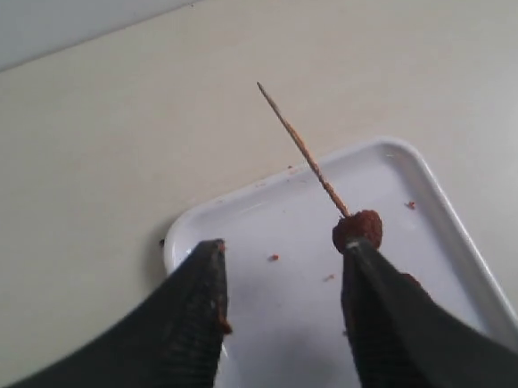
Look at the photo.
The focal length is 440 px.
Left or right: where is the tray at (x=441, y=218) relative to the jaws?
Relative to my fingers, the tray at (x=441, y=218) is on my right.
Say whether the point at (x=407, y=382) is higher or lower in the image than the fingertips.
In the image, the point at (x=407, y=382) appears lower than the fingertips.
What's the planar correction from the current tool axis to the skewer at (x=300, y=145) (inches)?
The in-plane displacement from the gripper axis to the skewer at (x=300, y=145) amounts to 0.6 inches right and 1.5 inches down.
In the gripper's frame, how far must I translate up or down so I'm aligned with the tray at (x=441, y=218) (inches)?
In the gripper frame, the vertical correction needed to align with the tray at (x=441, y=218) is 3.3 inches down.
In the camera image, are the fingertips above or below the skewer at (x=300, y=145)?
The fingertips appear below the skewer at (x=300, y=145) in the camera image.
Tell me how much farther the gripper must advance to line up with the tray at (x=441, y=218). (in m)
Along where the gripper points, the separation between its tips and the tray at (x=441, y=218) is 0.181 meters.
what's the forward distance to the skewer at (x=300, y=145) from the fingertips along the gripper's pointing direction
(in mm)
The approach depth from the fingertips to the skewer at (x=300, y=145) is about 210 millimeters.
